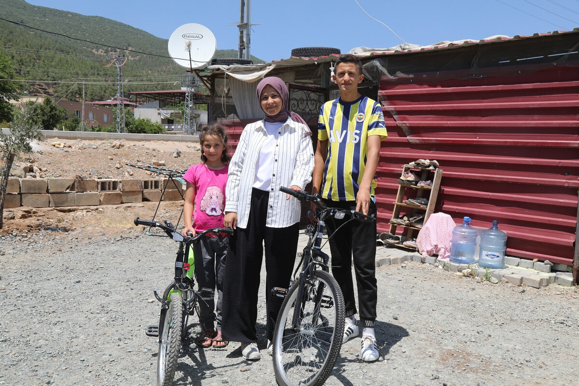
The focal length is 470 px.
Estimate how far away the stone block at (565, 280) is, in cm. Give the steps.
Endpoints: (555, 280), (573, 280)
True size ≈ 21.3 cm
Size in the image = 573 - 555 = 18 px
Depth = focal length * true size / size in the image = 470 * 21.3 / 18 = 556.2 cm
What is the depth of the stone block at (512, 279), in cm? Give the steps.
Endpoints: (503, 277), (522, 281)
True size ≈ 22.2 cm
Size in the image = sqrt((522 - 503)^2 + (281 - 277)^2) = 19 px
Depth = focal length * true size / size in the image = 470 * 22.2 / 19 = 549.2 cm
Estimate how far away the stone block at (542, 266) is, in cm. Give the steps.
Endpoints: (533, 264), (551, 269)
True size ≈ 22.5 cm
Size in the image = sqrt((551 - 533)^2 + (269 - 264)^2) = 19 px
Depth = focal length * true size / size in the image = 470 * 22.5 / 19 = 556.6 cm
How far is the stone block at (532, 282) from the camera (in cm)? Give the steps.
Endpoints: (522, 278), (542, 283)
True size ≈ 23.1 cm
Size in the image = sqrt((542 - 522)^2 + (283 - 278)^2) = 21 px
Depth = focal length * true size / size in the image = 470 * 23.1 / 21 = 517.0 cm
